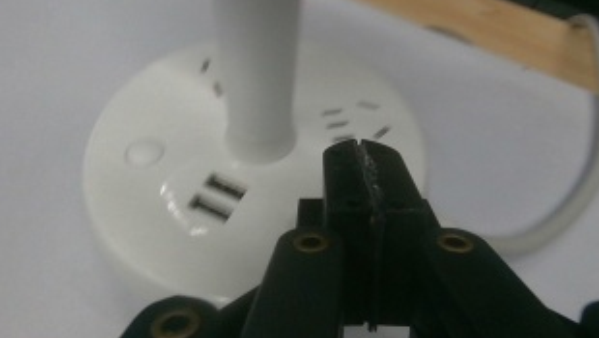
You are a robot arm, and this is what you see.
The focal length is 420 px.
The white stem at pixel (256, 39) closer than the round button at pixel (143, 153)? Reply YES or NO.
YES
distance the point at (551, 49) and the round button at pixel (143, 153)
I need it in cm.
The distance is about 26.6 centimeters.
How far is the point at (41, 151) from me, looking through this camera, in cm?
It's about 17.2 centimeters away.
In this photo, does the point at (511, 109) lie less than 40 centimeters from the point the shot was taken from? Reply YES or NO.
YES
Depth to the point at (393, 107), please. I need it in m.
Its depth is about 0.157 meters.
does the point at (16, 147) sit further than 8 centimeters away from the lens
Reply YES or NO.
YES
